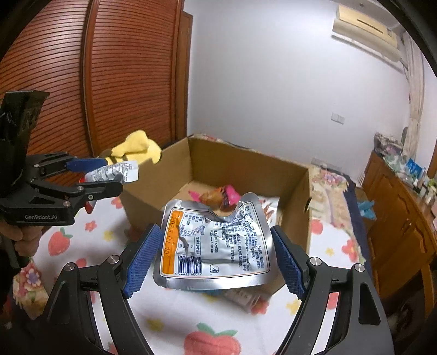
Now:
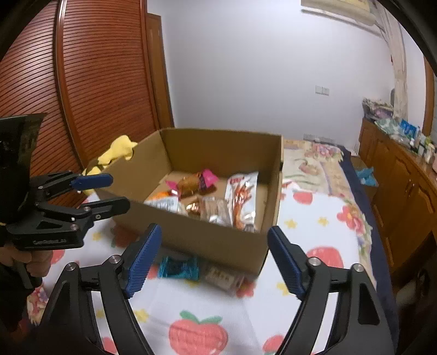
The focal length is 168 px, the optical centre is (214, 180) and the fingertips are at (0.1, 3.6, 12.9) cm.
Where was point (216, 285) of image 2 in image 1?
[235, 301]
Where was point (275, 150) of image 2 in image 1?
[299, 180]
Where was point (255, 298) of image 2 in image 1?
[267, 315]
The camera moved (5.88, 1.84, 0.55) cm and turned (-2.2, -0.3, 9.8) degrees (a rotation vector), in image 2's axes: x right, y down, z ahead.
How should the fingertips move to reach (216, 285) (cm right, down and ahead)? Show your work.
Match in image 1: (235, 301)
Lens distortion: too large to triangulate
Estimated depth ~ 21.2 cm
Right of the camera ~ 0.3 cm
Down from the camera ~ 15.3 cm
Offset = (right, down, depth) - fingertips = (0.3, 15.3, 21.2) - (0.1, 3.6, 12.9) = (0.2, 11.7, 8.3) cm
If I closed now, would that point be between the fingertips? no
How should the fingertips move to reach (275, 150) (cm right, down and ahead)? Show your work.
Match in image 1: (299, 180)
Lens distortion: too large to triangulate
Estimated depth ~ 32.9 cm
Right of the camera ~ 12.7 cm
Down from the camera ~ -6.3 cm
Offset = (right, down, depth) - fingertips = (12.7, -6.3, 32.9) - (0.1, 3.6, 12.9) = (12.6, -9.9, 20.0) cm
If I closed now, would that point be between the fingertips? no
